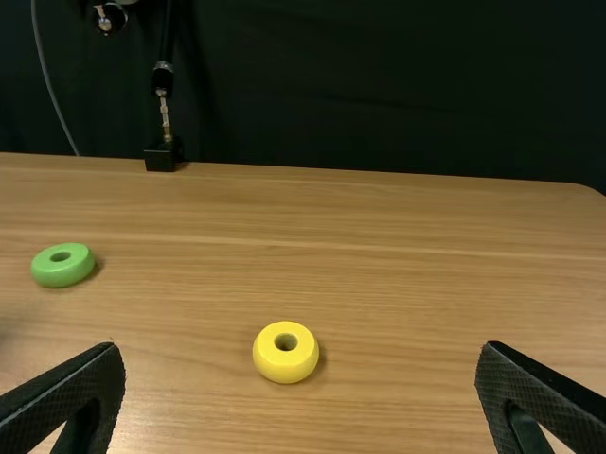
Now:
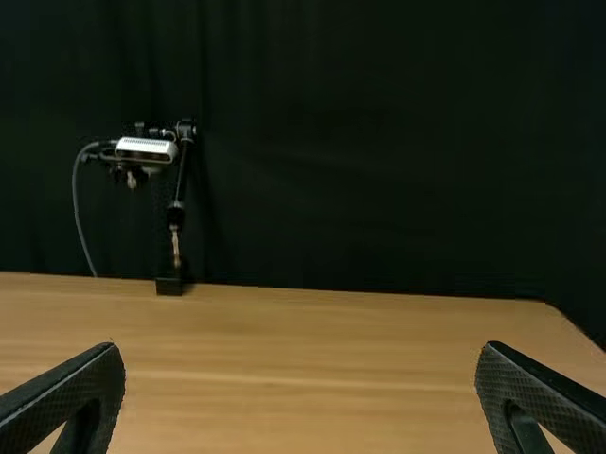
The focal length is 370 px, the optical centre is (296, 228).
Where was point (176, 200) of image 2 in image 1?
[163, 61]
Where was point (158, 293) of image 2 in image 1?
[148, 170]
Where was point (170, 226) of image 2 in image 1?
[157, 91]
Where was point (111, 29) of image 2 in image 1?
out of view
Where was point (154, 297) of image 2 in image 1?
[144, 172]
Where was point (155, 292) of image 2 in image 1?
[145, 169]
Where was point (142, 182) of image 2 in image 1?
[118, 24]
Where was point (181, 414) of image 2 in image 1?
[172, 271]
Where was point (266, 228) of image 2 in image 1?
[267, 103]
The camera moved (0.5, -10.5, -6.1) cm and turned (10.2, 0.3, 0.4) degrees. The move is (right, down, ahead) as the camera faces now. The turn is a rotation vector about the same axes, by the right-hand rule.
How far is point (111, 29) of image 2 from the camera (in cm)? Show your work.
Match in image 1: out of view, so can't triangulate
Depth ≈ 64.6 cm
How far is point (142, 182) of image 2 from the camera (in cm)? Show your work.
Match in image 1: (118, 24)
Lens distortion: small
Corrected for the turn = (118, 24) rotated by (-10.2, -0.3, -0.4) degrees = (128, 104)
Parallax in y = 104 - 182 = -78 px
Pixels from centre = 104 - 228 = -124 px
Depth = (focal length × move down - pixels from centre × move ahead) / parallax = (370 × (-10.5) - (-124) × (-6.1)) / (-78) = (-3885 - 756.4) / (-78) = -4641.4 / (-78) = 59.5 cm
